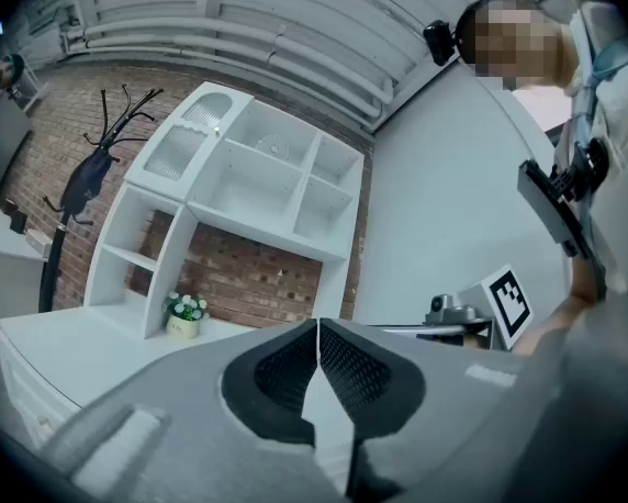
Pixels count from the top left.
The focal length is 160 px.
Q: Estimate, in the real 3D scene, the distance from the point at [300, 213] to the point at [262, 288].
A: About 46.2 centimeters, straight-line.
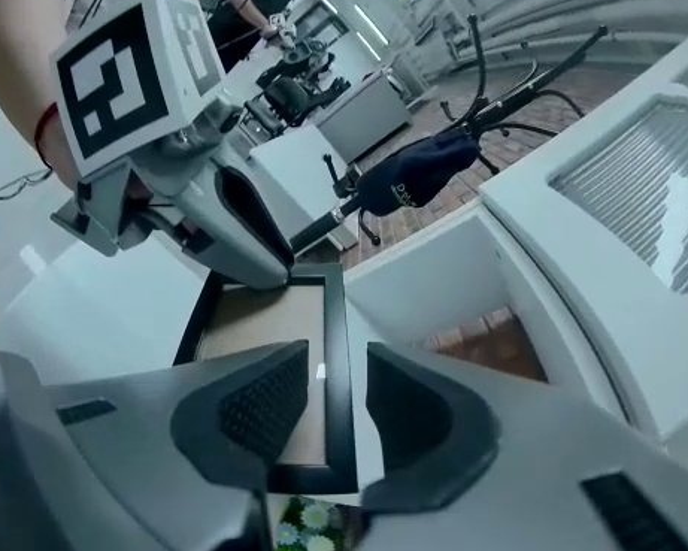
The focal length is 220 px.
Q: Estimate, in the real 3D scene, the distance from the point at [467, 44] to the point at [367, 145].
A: About 160.1 centimeters, straight-line.
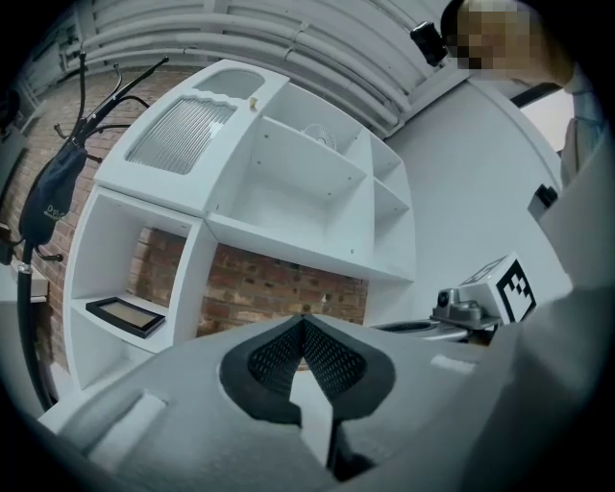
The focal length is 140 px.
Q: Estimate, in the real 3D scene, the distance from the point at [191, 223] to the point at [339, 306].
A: About 68.2 centimeters, straight-line.
